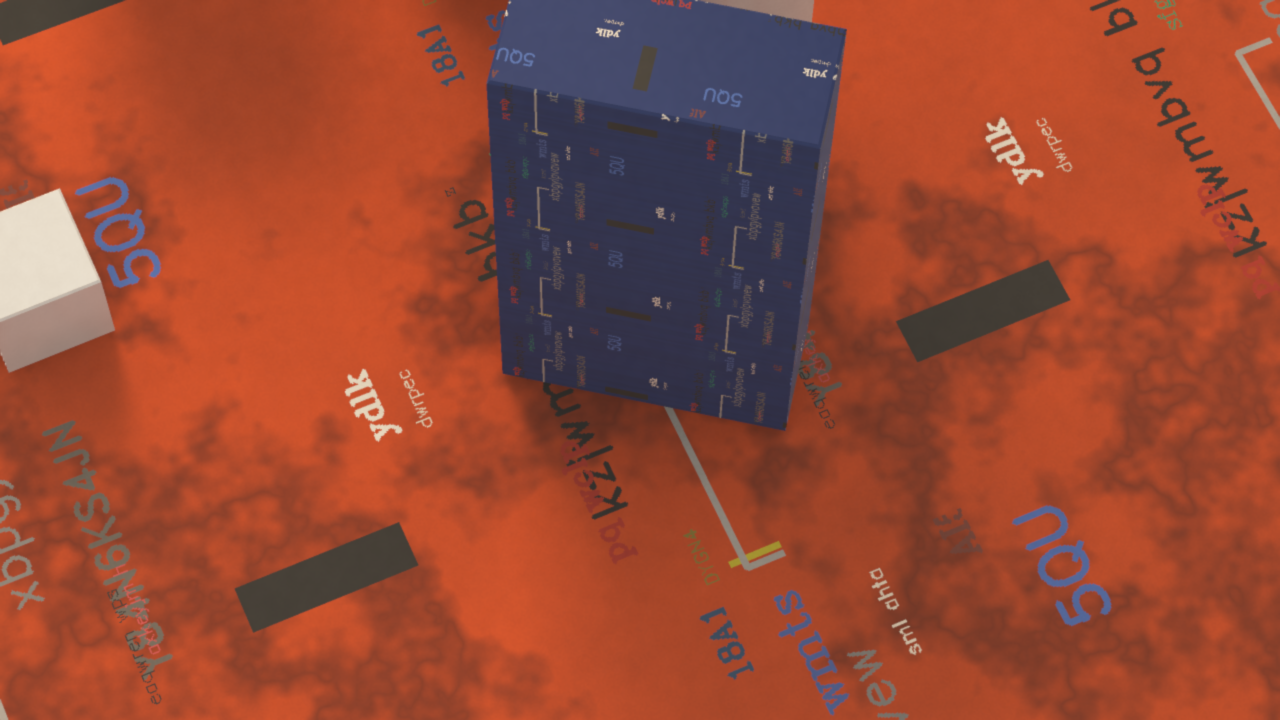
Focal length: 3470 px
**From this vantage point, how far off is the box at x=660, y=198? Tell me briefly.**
0.963 metres or so.

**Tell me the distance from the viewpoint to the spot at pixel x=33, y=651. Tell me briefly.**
Estimated at 1.051 metres.

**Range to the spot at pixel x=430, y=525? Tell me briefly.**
Close to 1.070 metres.

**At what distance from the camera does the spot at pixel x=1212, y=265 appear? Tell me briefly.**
Looks like 1.112 metres.

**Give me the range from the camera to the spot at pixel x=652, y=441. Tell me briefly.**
The depth is 1.083 metres.

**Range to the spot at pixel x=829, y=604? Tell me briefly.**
It's 1.061 metres away.

